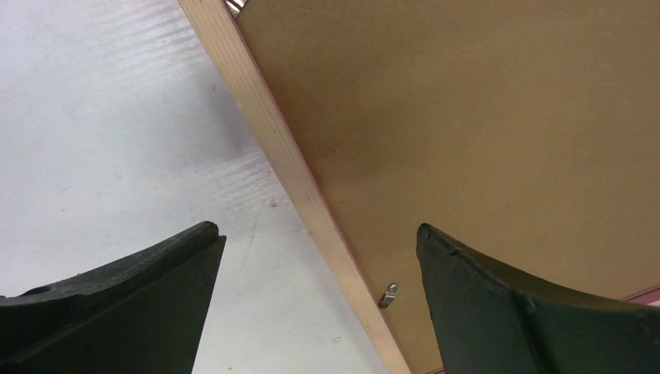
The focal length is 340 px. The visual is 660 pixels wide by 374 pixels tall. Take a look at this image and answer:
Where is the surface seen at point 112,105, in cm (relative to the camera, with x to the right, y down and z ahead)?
(-10.4, -4.1, 16.1)

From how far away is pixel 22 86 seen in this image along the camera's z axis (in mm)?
152

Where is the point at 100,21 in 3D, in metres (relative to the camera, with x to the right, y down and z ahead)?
(-0.098, -0.073, 0.144)

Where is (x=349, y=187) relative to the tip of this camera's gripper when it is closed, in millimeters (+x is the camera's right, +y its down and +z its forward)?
(17, -19, 49)

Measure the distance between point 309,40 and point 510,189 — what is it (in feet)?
0.501

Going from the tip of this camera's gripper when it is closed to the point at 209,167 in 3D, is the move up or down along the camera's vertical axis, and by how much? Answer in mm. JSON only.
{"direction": "up", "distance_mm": 30}

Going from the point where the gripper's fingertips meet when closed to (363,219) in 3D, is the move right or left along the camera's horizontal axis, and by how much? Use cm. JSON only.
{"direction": "right", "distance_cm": 2.7}

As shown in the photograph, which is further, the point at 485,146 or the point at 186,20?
the point at 485,146

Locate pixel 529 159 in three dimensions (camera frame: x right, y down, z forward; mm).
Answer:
(122, -19, 202)

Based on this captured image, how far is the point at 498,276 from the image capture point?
0.086 m

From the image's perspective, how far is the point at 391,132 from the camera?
7.29 inches

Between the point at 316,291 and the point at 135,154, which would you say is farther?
the point at 316,291

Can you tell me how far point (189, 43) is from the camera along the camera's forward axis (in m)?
0.152

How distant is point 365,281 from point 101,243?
167 mm

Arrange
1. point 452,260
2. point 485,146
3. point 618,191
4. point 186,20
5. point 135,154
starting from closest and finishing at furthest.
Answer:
point 452,260
point 186,20
point 135,154
point 485,146
point 618,191

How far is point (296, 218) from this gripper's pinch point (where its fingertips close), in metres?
0.057

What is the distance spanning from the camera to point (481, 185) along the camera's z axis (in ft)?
0.685

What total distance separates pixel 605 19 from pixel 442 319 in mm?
174

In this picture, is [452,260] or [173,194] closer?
[452,260]

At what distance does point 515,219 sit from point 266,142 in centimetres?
17.1

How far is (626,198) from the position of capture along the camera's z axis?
0.223m

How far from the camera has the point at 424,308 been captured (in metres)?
0.257

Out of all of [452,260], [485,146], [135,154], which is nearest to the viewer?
[452,260]

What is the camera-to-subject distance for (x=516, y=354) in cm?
6.8

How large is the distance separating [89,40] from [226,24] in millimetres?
62

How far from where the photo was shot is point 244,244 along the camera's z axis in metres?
0.209

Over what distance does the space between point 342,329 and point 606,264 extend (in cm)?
20.7
